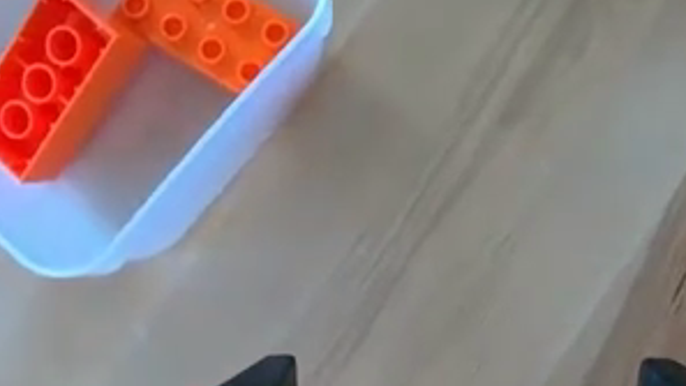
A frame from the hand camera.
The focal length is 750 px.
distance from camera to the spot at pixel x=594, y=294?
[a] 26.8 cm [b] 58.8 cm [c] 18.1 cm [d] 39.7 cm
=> a
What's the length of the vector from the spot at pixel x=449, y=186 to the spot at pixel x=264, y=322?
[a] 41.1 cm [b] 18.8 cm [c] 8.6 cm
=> c
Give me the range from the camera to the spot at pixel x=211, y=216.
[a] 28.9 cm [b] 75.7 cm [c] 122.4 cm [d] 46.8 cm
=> a
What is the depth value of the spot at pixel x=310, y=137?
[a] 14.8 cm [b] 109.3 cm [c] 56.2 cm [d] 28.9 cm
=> d
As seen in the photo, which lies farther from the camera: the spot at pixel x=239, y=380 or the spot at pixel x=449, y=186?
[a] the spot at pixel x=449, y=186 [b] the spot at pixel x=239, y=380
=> a
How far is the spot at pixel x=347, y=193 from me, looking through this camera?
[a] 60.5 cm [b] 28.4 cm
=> b
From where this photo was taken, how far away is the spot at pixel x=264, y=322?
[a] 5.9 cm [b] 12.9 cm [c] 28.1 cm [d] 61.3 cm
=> c
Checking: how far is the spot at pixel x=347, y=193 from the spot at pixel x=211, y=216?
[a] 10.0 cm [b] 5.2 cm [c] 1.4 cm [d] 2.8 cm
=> b
